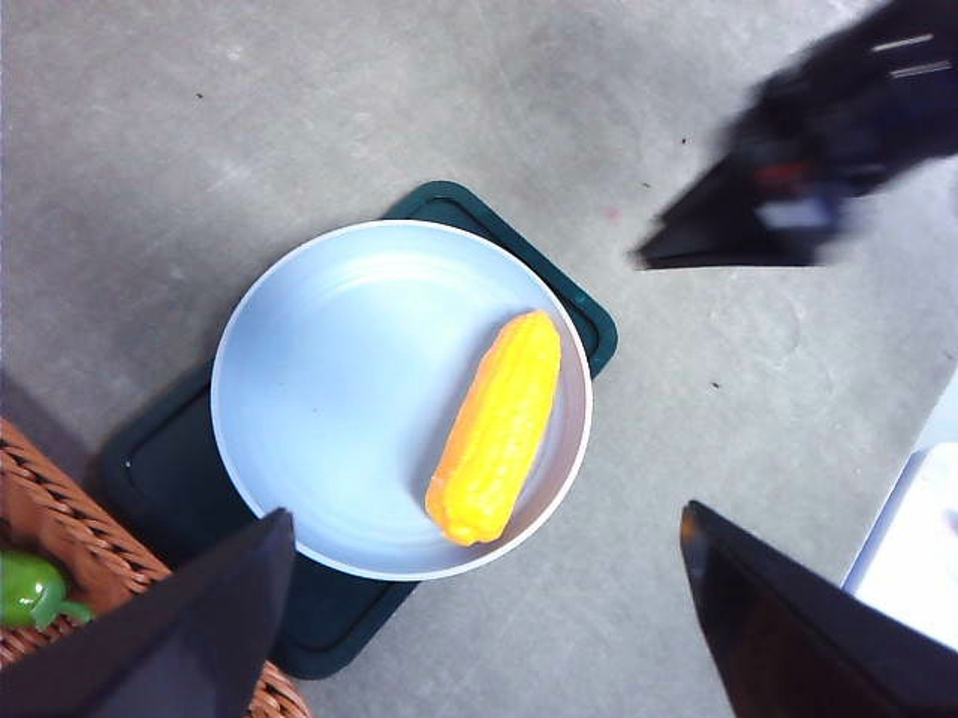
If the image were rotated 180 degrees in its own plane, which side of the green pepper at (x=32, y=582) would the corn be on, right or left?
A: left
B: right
A

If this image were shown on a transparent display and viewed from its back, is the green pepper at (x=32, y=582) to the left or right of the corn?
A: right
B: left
A

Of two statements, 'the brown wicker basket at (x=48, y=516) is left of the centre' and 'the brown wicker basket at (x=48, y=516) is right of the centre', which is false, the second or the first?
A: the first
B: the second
B

